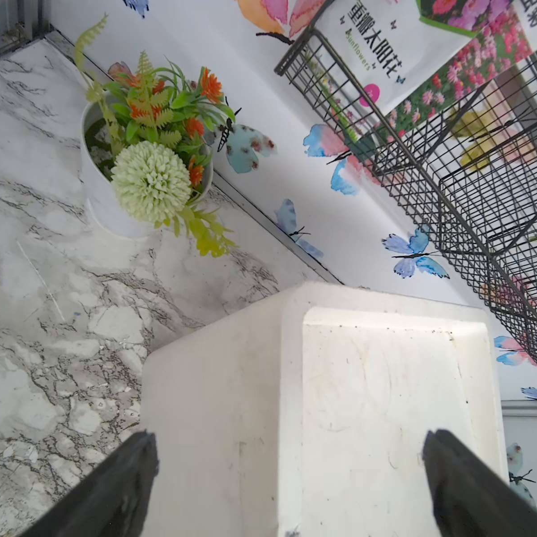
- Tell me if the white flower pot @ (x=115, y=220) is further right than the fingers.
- no
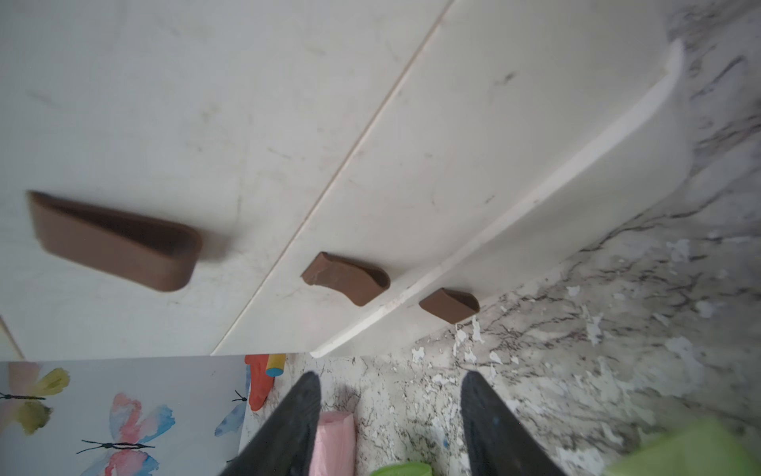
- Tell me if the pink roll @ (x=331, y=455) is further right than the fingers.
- no
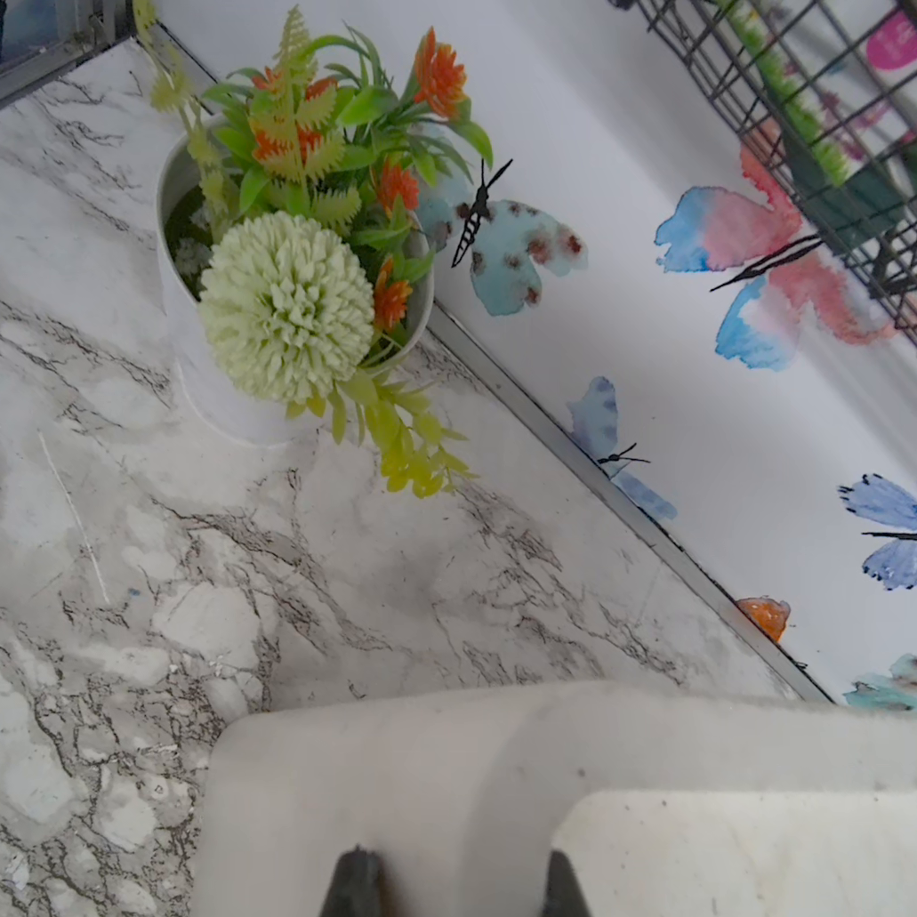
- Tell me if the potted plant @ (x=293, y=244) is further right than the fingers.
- no
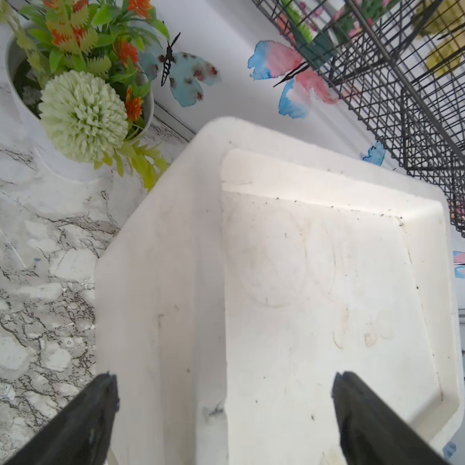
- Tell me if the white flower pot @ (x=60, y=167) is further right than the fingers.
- no
